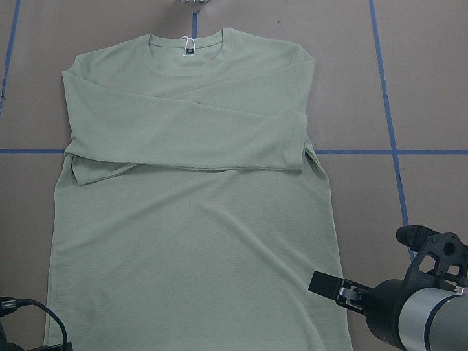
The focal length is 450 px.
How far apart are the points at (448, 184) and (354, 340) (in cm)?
37.1
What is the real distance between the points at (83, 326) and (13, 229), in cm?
22.6
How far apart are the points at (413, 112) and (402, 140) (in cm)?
7.3
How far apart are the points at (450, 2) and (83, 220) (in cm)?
94.5
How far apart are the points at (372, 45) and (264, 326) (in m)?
0.652
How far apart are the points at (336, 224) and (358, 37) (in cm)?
44.6
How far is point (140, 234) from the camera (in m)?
0.832
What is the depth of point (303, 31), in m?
1.014
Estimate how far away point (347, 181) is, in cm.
88.6
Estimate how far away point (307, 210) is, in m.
0.854
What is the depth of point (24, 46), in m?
0.978
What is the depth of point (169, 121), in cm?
90.3
